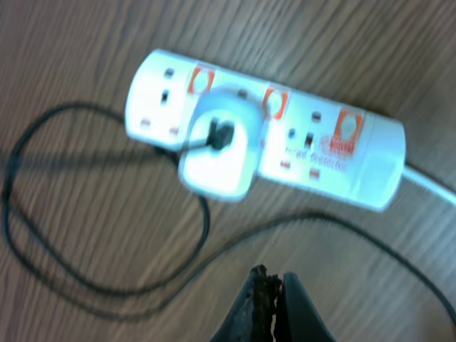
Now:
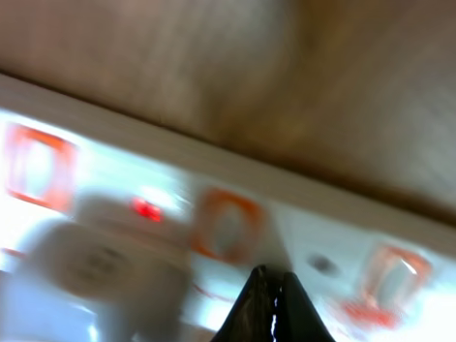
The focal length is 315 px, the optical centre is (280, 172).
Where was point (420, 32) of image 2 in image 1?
[344, 28]
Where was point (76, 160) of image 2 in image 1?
[214, 77]
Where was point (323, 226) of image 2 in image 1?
[315, 102]
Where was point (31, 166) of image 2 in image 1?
[195, 80]
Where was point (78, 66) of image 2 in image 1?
[212, 50]
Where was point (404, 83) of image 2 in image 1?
[342, 48]
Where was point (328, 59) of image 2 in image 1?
[312, 40]
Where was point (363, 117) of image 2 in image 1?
[328, 64]
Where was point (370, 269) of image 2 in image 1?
[337, 123]
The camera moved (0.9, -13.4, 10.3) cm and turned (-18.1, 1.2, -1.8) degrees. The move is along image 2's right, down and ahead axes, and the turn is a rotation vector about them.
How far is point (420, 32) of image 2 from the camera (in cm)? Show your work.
In image 1: (344, 28)
Lens distortion: small
With the camera's turn undone = (344, 28) rotated by (18.1, -1.2, 1.8) degrees = (359, -114)
Parallax in y = -114 − 32 = -146 px
Pixels from centre = -114 − 172 = -286 px
Depth = (focal length × move down − pixels from centre × move ahead) ÷ parallax = (315 × (-13.4) − (-286) × 10.3) ÷ (-146) = (-4221 − (-2945.8)) ÷ (-146) = -1275.2 ÷ (-146) = 8.7 cm
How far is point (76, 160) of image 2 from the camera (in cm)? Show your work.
In image 1: (214, 77)
Lens distortion: small
With the camera's turn undone = (214, 77) rotated by (18.1, -1.2, 1.8) degrees = (201, -51)
Parallax in y = -51 − 160 = -211 px
Pixels from centre = -51 − 172 = -223 px
Depth = (focal length × move down − pixels from centre × move ahead) ÷ parallax = (315 × (-13.4) − (-223) × 10.3) ÷ (-211) = (-4221 − (-2296.9)) ÷ (-211) = -1924.1 ÷ (-211) = 9.1 cm
